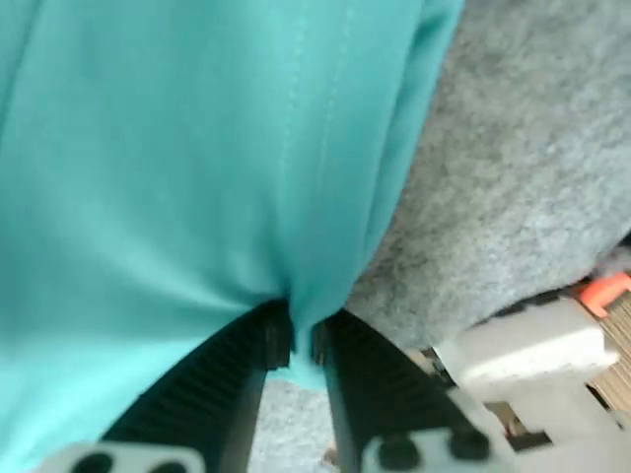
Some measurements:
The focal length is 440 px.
Q1. What's the 3D distance the spot at pixel <439, 162> to the spot at pixel <182, 373>? Write numbers in words.
A1. seven centimetres

Q2. What's the range from the camera to the spot at pixel <182, 373>? Write numbers in words.
A2. ten centimetres

Q3. Find the distance between the spot at pixel <460, 86> and the camera. Write numbers in words.
A3. nine centimetres

Q4. Find the distance between the spot at pixel <439, 162> and the camera. Write numbers in words.
A4. ten centimetres

Q5. How much distance separates the camera from the spot at pixel <455, 106>? Write numbers in words.
A5. nine centimetres

